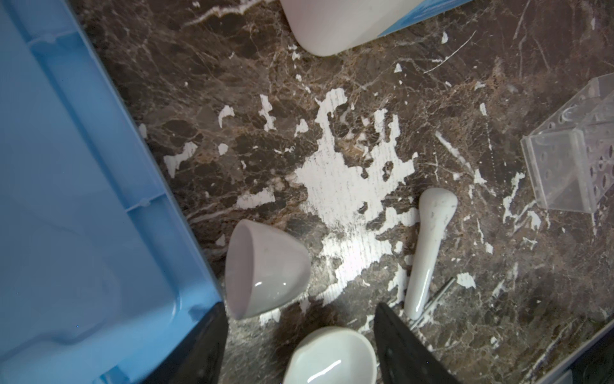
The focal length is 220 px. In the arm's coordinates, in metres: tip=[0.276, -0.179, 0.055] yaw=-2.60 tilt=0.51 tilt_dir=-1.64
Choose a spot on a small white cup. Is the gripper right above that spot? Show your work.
Small white cup: at (265, 269)
Where the gripper would land: (288, 299)
Gap right in the image ≈ -0.011 m
Gap up in the image ≈ 0.016 m
Image right, in the arm's axes = (cos(yaw), sin(yaw)) = (cos(-2.60), sin(-2.60)) = (-0.857, -0.516)
Image up, in the arm's axes = (-sin(yaw), cos(yaw)) = (0.516, -0.857)
Move = gap right · image right + gap up · image up = -0.011 · (-0.857, -0.516) + 0.016 · (0.516, -0.857) = (0.018, -0.008) m
Target = tip + move = (0.276, -0.179) + (0.018, -0.008) = (0.294, -0.187) m
Length of the move = √(0.018² + (-0.008)²) = 0.01970 m
Lined up (within 0.02 m)? 0.01970 < 0.02, so yes
